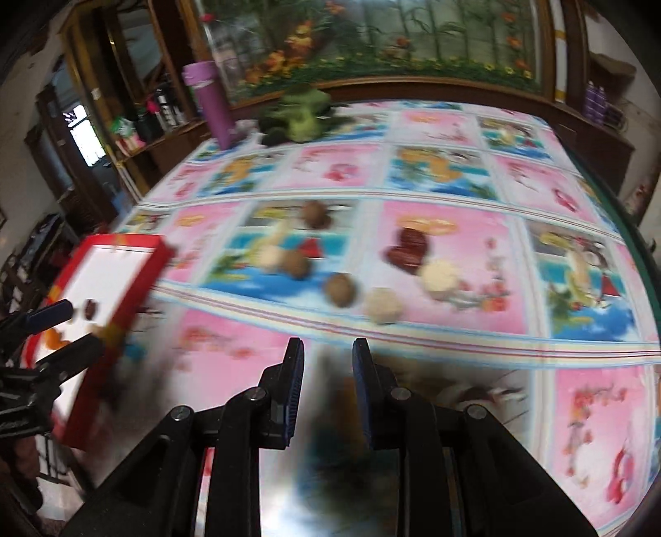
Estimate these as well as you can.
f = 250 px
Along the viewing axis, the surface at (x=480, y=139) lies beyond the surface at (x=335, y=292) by 135 mm.
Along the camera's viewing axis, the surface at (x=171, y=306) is 199 mm out.
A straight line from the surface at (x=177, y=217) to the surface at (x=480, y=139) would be 463 mm long.
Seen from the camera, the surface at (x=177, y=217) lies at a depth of 306 mm.
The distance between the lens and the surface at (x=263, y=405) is 70 mm.
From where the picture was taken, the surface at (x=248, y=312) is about 178 mm away.
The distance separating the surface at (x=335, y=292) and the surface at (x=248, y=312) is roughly 68 mm.
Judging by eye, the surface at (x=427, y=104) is 377 mm from the camera.
